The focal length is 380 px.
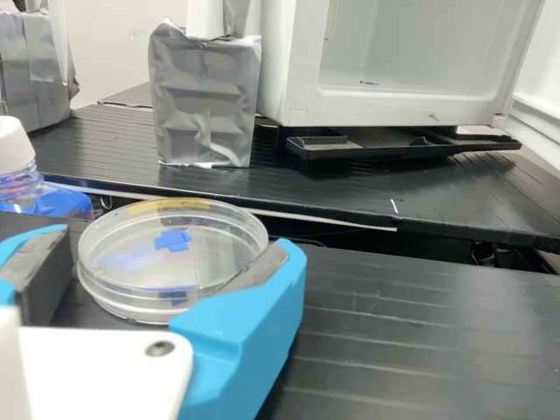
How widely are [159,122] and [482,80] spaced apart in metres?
0.419

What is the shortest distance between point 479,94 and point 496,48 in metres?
0.059

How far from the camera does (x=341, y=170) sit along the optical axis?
1.302ft

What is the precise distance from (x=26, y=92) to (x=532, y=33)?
23.03 inches

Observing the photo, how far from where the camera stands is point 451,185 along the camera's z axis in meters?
0.386

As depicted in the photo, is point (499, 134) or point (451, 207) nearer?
point (451, 207)

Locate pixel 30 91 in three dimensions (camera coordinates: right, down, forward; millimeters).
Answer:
(-260, -122, 396)

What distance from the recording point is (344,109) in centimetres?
39.7

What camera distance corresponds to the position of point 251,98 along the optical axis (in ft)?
1.158

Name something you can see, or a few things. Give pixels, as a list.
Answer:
- round dish [131, 264]

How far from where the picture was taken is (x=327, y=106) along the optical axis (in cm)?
38.7

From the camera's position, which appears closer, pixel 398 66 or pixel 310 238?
pixel 310 238

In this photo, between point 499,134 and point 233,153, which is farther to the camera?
point 499,134

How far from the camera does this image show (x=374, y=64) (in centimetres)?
68.6

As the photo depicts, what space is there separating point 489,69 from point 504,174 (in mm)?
160

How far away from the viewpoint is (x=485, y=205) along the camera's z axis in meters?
0.350

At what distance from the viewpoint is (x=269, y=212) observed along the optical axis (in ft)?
1.045

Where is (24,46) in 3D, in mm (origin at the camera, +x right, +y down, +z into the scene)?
(-256, -162, 381)
